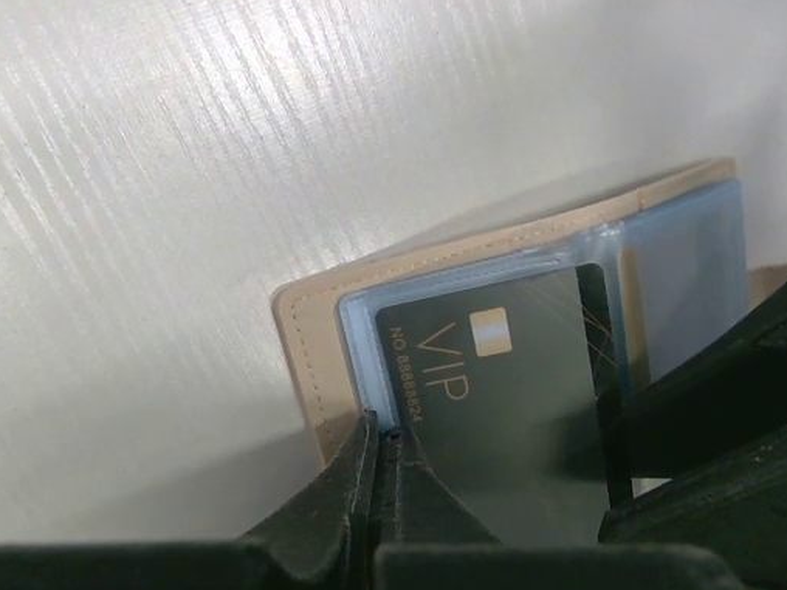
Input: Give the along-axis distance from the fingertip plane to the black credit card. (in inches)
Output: 0.4
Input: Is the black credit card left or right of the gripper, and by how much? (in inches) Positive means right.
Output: +1.1
